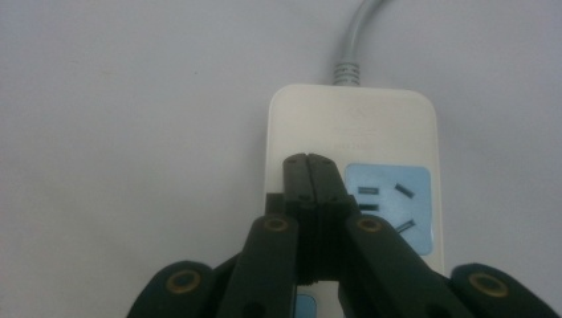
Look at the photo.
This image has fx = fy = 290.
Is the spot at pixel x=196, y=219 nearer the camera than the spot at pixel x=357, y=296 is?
no

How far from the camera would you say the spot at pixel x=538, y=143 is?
approximately 15.0 centimeters

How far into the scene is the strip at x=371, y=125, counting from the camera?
approximately 11.7 centimeters

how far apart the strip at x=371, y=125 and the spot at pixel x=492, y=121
approximately 8.2 centimeters

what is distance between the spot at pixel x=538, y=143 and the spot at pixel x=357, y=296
approximately 15.1 centimeters

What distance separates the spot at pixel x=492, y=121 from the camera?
approximately 15.1 centimeters

